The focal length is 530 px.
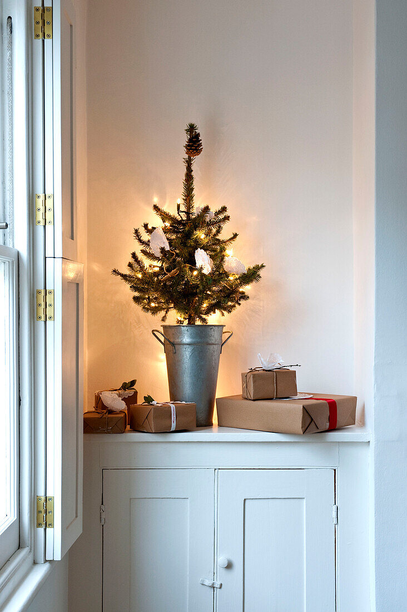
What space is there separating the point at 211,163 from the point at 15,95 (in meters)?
0.93

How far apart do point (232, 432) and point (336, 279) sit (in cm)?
78

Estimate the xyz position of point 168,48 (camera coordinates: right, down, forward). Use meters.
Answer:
(-0.14, -1.06, 2.16)

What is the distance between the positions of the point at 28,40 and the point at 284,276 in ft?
4.07

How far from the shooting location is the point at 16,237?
4.60 feet

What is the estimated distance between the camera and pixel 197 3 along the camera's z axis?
2.16 metres

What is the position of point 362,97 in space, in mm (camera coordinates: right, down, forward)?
(609, -801, 2014)

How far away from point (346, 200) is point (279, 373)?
797 millimetres

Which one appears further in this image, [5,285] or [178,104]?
[178,104]

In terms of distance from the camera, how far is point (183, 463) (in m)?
1.80

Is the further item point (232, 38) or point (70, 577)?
point (232, 38)

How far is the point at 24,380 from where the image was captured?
1.41 meters

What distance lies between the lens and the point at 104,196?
2.14 m

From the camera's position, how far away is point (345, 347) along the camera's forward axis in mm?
2137

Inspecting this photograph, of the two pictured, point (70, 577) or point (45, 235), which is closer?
point (45, 235)

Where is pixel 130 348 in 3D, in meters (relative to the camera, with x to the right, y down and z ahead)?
(-0.29, 0.17, 2.13)

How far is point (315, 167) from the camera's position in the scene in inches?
84.7

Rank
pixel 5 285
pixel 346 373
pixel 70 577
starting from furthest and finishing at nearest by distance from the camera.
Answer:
pixel 346 373 > pixel 70 577 > pixel 5 285

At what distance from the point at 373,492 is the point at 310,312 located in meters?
0.72

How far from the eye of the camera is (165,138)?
7.07ft

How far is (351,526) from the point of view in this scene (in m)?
1.83

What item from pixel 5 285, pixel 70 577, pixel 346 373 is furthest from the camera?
pixel 346 373

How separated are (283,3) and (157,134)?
0.75 m
